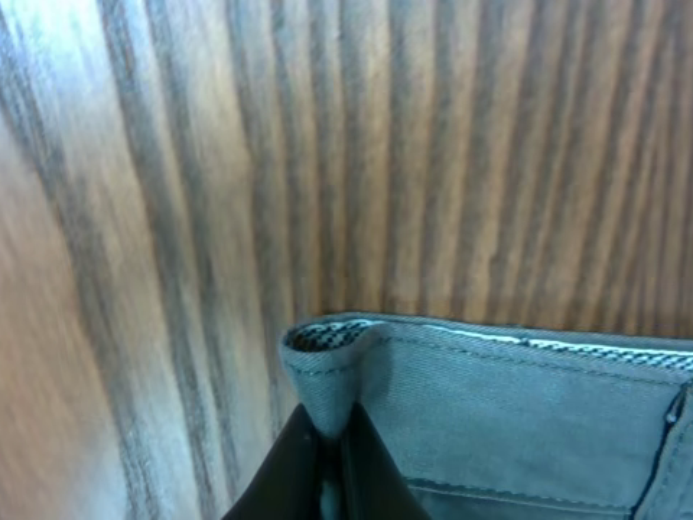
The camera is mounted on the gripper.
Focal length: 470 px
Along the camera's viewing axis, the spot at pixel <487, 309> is 96 mm out.
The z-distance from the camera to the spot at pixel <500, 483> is 111 mm.
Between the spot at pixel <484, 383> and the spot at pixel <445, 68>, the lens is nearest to the spot at pixel <445, 68>.
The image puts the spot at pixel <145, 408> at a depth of 104 mm.
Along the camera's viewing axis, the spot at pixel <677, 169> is 87 mm out.
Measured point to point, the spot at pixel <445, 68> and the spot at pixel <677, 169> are 47 mm apart.
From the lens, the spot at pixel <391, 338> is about 97 mm away.
